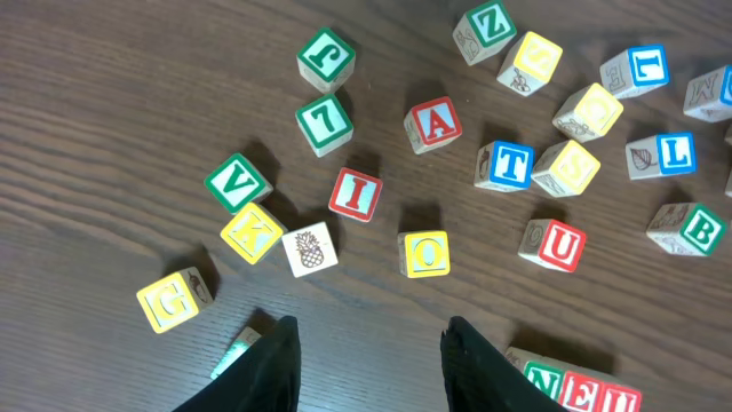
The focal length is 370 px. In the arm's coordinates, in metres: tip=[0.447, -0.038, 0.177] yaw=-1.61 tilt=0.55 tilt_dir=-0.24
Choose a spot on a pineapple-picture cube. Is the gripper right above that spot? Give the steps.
Pineapple-picture cube: pixel (309, 244)
Going straight down, the gripper lands at: (337, 271)
Offset right in the image ≈ -0.020 m
Offset up in the image ≈ 0.020 m
Image right, in the arm's axes = (cos(yaw), sin(yaw)) = (cos(-1.61), sin(-1.61)) = (-0.039, -0.999)
Image up, in the arm's axes = (-sin(yaw), cos(yaw)) = (0.999, -0.039)
Move = offset right × image right + offset up × image up = -0.020 × (-0.039, -0.999) + 0.020 × (0.999, -0.039) = (0.021, 0.019) m
New position = tip + move = (0.447, -0.038) + (0.021, 0.019) = (0.468, -0.019) m
Length of the move = √(0.021² + 0.019²) = 0.028 m
Lined up (within 0.02 m)? 0.028 ≥ 0.02, so no
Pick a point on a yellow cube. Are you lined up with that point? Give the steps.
Yellow cube: pixel (565, 169)
Going straight down, the gripper lands at: (337, 271)
Offset right in the image ≈ 0.161 m
Offset up in the image ≈ 0.074 m
Image right, in the arm's axes = (cos(yaw), sin(yaw)) = (cos(-1.61), sin(-1.61)) = (-0.039, -0.999)
Image up, in the arm's axes = (-sin(yaw), cos(yaw)) = (0.999, -0.039)
Move = offset right × image right + offset up × image up = 0.161 × (-0.039, -0.999) + 0.074 × (0.999, -0.039) = (0.068, -0.164) m
New position = tip + move = (0.447, -0.038) + (0.068, -0.164) = (0.515, -0.202) m
Length of the move = √(0.068² + (-0.164)²) = 0.178 m
Lined up (within 0.02 m)? 0.178 ≥ 0.02, so no
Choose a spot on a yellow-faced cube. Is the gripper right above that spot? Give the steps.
Yellow-faced cube: pixel (253, 232)
Going straight down, the gripper lands at: (337, 271)
Offset right in the image ≈ -0.056 m
Offset up in the image ≈ 0.028 m
Image right, in the arm's axes = (cos(yaw), sin(yaw)) = (cos(-1.61), sin(-1.61)) = (-0.039, -0.999)
Image up, in the arm's axes = (-sin(yaw), cos(yaw)) = (0.999, -0.039)
Move = offset right × image right + offset up × image up = -0.056 × (-0.039, -0.999) + 0.028 × (0.999, -0.039) = (0.030, 0.055) m
New position = tip + move = (0.447, -0.038) + (0.030, 0.055) = (0.477, 0.017) m
Length of the move = √(0.030² + 0.055²) = 0.063 m
Lined up (within 0.02 m)? 0.063 ≥ 0.02, so no
